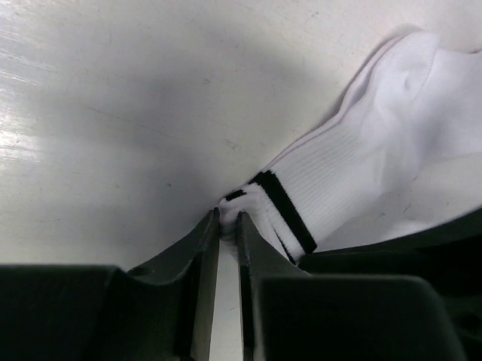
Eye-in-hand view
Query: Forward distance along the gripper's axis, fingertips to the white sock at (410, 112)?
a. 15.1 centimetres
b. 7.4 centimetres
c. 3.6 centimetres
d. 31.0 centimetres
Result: b. 7.4 centimetres
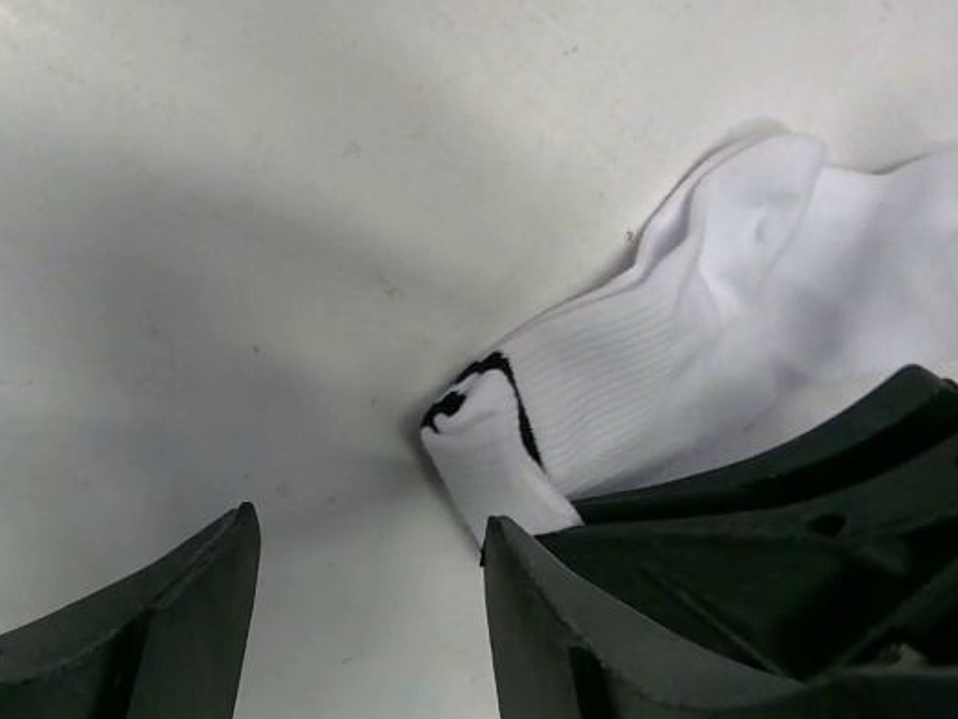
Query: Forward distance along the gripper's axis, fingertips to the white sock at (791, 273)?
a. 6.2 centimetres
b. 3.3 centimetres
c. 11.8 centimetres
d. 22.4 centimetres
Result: c. 11.8 centimetres
